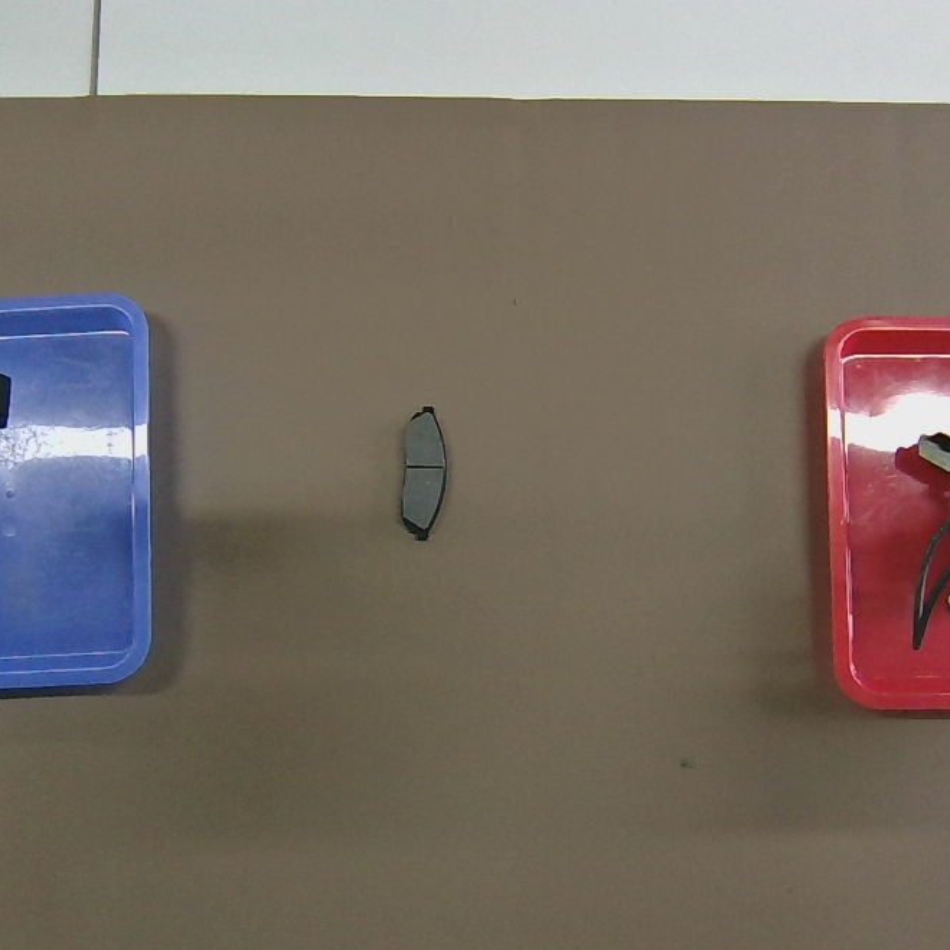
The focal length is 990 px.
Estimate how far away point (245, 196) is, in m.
0.891
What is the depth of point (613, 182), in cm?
89.1
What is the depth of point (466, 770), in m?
0.837
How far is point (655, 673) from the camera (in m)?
0.842
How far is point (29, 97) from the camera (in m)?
0.909
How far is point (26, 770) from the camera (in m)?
0.833
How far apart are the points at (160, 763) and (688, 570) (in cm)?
47.9
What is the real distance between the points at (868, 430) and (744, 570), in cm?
16.6
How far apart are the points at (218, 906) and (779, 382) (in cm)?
65.5
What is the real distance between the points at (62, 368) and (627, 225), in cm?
51.8
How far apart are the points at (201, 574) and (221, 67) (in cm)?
46.6
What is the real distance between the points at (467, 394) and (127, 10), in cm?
48.2
